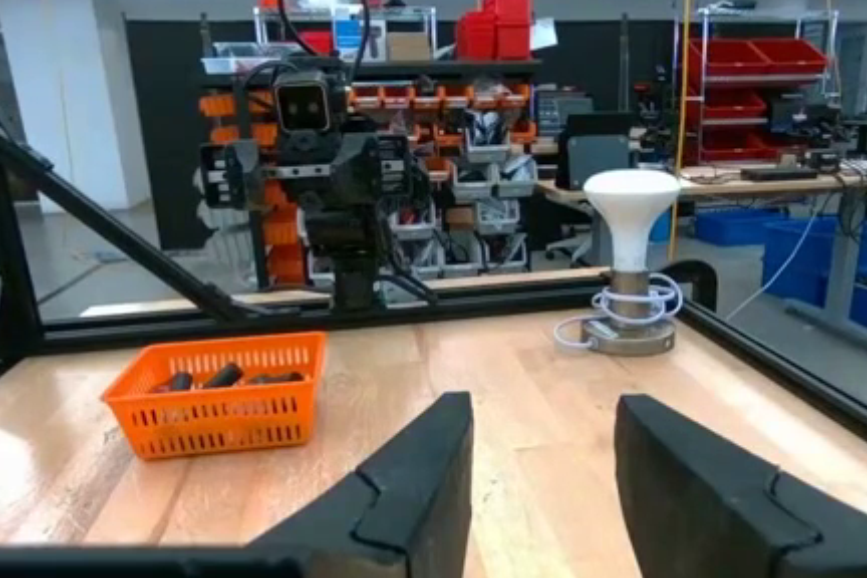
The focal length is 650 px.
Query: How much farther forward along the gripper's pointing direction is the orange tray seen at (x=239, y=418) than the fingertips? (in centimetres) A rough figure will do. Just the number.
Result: 32
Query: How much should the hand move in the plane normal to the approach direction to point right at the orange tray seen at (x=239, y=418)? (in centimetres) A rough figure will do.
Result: left 19; down 19
